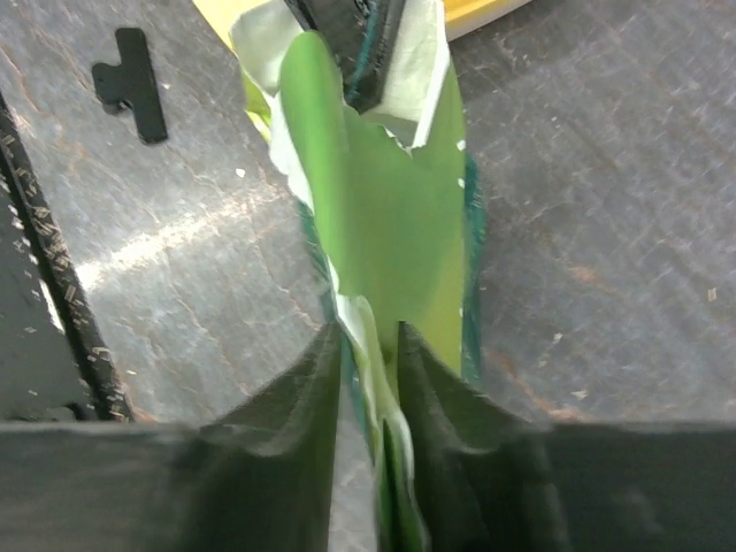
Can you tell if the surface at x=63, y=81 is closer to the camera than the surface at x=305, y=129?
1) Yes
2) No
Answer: 2
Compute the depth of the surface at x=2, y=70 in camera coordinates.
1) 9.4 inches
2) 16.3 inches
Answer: 2
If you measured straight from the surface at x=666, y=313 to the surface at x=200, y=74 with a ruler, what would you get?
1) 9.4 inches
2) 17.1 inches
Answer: 2
